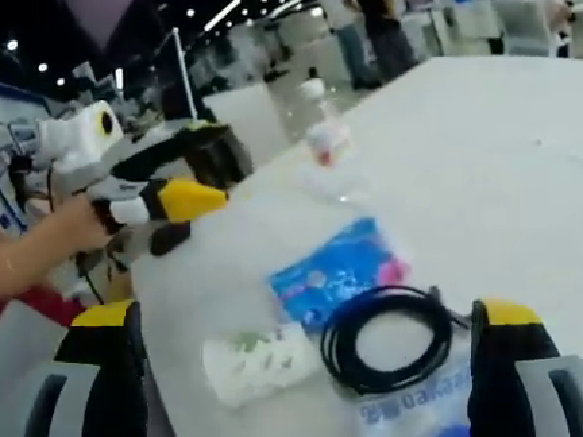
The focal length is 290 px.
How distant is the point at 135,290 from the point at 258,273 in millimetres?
248

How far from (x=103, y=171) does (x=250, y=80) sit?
510.6 cm

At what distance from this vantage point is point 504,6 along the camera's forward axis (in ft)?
3.682

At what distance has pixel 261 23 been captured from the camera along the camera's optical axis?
4.153 metres

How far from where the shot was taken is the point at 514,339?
0.215 feet

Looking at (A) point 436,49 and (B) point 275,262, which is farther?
(A) point 436,49

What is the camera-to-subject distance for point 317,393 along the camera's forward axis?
0.212 metres

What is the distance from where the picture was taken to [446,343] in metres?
0.185

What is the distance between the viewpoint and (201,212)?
0.649 ft

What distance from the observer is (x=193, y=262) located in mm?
443

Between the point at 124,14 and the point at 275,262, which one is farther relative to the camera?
the point at 124,14

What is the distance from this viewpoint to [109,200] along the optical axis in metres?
0.200

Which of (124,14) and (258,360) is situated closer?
(258,360)

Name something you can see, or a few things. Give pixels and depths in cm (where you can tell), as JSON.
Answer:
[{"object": "cable coil", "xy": [392, 336]}, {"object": "small white packet", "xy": [261, 359], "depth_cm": 20.1}, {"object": "tissue pack", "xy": [338, 267], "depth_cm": 29.0}]

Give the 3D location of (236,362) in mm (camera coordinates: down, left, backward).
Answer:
(113, 43, -200)

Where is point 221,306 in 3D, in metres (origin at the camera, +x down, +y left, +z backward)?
(0.112, 0.087, -0.341)

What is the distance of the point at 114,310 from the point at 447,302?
24.9cm

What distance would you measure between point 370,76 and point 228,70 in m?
2.707
